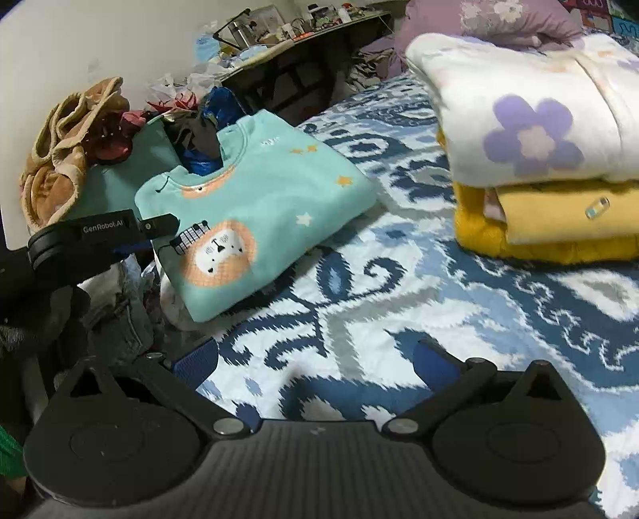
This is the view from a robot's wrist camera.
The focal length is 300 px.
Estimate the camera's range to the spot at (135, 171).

78.7 centimeters

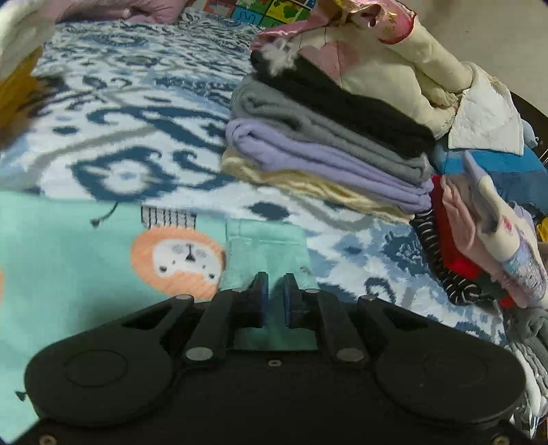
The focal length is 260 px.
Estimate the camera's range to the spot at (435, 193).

32.5 centimeters

